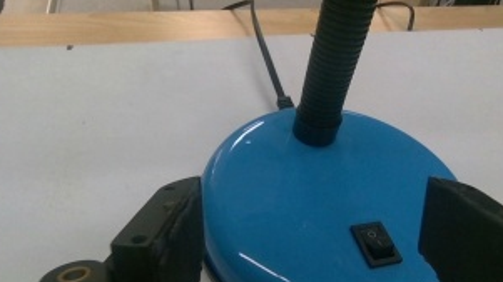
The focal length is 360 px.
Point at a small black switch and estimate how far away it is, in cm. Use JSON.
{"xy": [375, 242], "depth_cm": 15.5}
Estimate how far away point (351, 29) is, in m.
0.155
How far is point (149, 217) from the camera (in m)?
0.079
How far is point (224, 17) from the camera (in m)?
0.382
